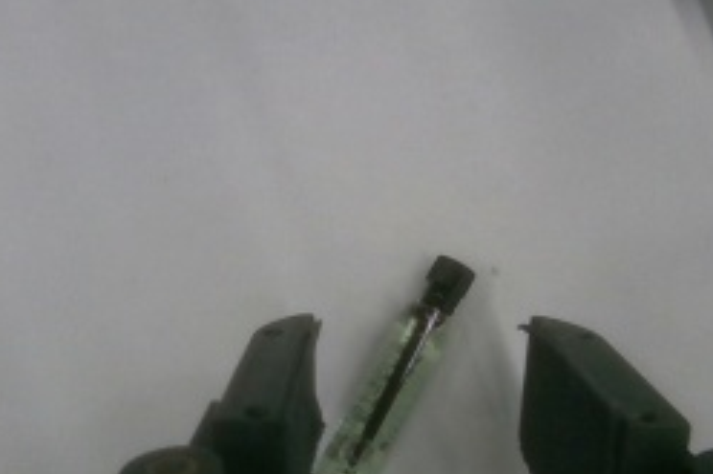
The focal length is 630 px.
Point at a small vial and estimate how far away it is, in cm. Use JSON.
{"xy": [349, 466], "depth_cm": 11.7}
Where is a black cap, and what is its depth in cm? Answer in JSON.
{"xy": [452, 277], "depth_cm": 11.6}
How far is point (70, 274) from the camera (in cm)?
12.3
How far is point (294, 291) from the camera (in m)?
0.122
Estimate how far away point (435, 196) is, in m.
0.122
